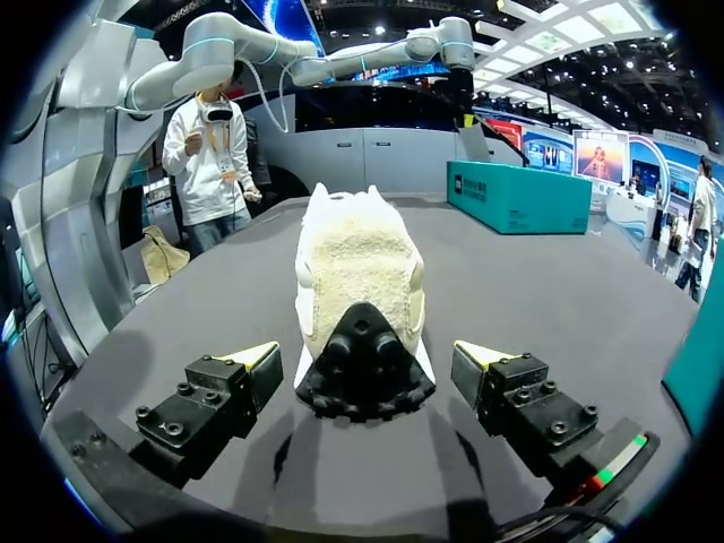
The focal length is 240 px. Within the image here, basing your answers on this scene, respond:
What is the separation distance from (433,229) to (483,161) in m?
0.52

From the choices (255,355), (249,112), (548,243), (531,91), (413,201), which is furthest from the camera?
(531,91)

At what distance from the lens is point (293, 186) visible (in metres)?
2.48

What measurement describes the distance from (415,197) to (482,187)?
14.91 inches

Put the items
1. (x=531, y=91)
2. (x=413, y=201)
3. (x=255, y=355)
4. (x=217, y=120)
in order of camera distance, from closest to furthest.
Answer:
(x=255, y=355) → (x=413, y=201) → (x=217, y=120) → (x=531, y=91)

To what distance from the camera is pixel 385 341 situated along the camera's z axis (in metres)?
0.09

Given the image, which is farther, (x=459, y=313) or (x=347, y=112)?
(x=347, y=112)

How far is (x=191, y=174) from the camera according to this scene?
871 millimetres

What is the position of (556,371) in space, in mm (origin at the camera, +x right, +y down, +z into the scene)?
(147, 86, 128)

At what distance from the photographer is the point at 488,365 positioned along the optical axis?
7.1cm

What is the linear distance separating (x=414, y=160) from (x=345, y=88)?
114.9 cm

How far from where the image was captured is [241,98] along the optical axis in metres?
2.08

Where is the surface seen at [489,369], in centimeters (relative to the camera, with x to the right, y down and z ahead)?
(4.2, 3.8, 6.9)

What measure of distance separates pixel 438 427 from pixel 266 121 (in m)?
2.93

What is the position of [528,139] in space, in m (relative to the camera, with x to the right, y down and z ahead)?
(3.436, -2.581, 3.756)

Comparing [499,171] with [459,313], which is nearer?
[459,313]

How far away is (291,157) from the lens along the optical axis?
2.38m

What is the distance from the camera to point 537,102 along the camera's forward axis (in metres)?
3.53

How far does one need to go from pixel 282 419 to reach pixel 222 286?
228 mm

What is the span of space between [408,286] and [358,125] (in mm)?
2721

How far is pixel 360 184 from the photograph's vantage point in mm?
2493

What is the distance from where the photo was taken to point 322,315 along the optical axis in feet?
0.33

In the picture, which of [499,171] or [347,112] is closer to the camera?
[499,171]
